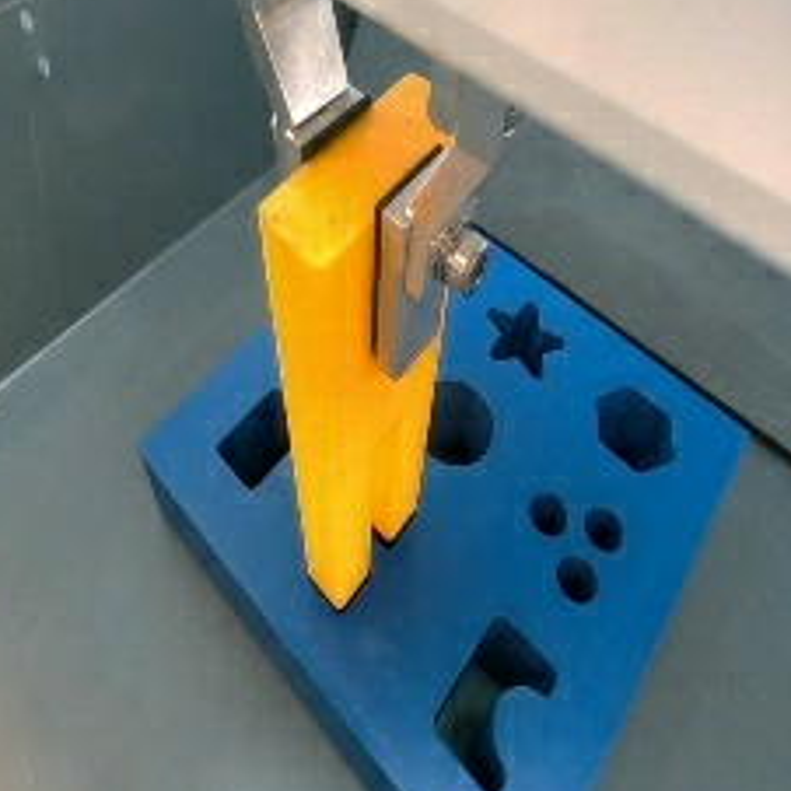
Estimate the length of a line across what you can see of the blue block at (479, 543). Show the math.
Actual span ≈ 24.5 cm
Opposite edges: (291, 685), (689, 387)
Span in the image = √((689 − 291)² + (685 − 387)²) = 497 px
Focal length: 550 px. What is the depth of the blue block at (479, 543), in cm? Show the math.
Depth = focal length × actual span / span in the image = 550 × 24.5 / 497 = 27.1 cm
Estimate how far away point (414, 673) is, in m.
0.229
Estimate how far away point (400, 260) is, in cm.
12.0
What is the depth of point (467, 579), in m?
0.249
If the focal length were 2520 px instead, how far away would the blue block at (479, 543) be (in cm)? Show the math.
Depth = focal length × actual span / span in the image = 2520 × 24.5 / 497 = 124.2 cm
